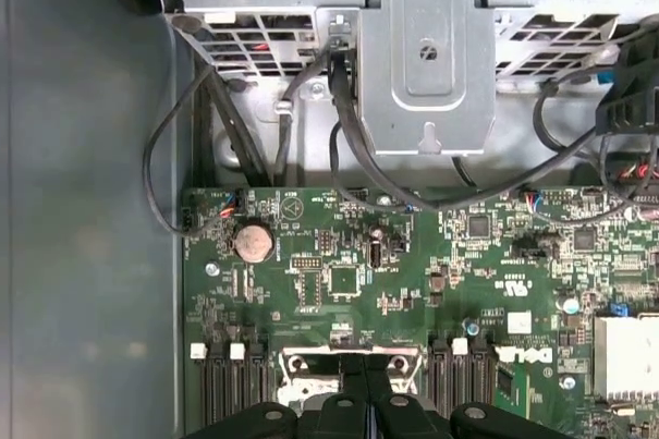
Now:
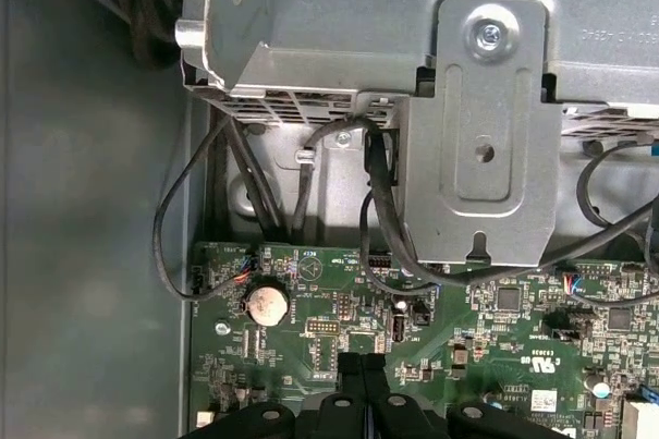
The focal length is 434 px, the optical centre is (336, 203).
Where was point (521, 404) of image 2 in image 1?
[498, 327]
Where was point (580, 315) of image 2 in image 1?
[546, 238]
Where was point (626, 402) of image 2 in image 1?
[597, 319]
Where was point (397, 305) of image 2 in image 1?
[373, 234]
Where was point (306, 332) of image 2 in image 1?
[291, 269]
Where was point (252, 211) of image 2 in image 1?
[236, 162]
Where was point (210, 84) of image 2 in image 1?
[186, 9]
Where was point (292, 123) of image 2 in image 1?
[269, 76]
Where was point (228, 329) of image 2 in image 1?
[217, 270]
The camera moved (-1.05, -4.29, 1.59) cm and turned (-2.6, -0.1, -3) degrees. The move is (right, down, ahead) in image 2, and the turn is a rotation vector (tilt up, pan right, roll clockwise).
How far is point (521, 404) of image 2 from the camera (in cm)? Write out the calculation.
In image 1: (498, 327)
Lens distortion: small
Corrected for the turn = (498, 327) rotated by (2.6, 0.1, 3) degrees = (491, 314)
Parallax in y = 314 - 404 = -90 px
Pixels from centre = 314 - 203 = 111 px
Depth = (focal length × move down - pixels from centre × move ahead) / parallax = (434 × (-4.29) - 111 × 1.59) / (-90) = (-1861.86 - 176.49) / (-90) = -2038.35 / (-90) = 22.6 cm
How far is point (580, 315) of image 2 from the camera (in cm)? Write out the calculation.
In image 1: (546, 238)
Lens distortion: small
Corrected for the turn = (546, 238) rotated by (2.6, 0.1, 3) degrees = (545, 229)
Parallax in y = 229 - 315 = -86 px
Pixels from centre = 229 - 203 = 26 px
Depth = (focal length × move down - pixels from centre × move ahead) / parallax = (434 × (-4.29) - 26 × 1.59) / (-86) = (-1861.86 - 41.34) / (-86) = -1903.2 / (-86) = 22.1 cm
